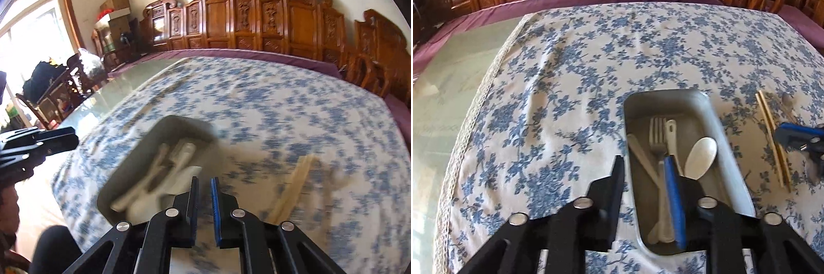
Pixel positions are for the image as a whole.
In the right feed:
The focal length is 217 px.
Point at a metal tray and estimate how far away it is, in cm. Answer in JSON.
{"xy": [730, 160], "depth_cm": 23.8}
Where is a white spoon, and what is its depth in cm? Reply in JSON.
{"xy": [702, 152], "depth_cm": 27.6}
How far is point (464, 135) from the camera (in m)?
0.287
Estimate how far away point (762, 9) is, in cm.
84.7
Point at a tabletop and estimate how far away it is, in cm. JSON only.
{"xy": [562, 94], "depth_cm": 36.7}
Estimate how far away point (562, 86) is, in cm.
37.9
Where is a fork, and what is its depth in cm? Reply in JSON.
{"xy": [656, 135], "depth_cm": 31.0}
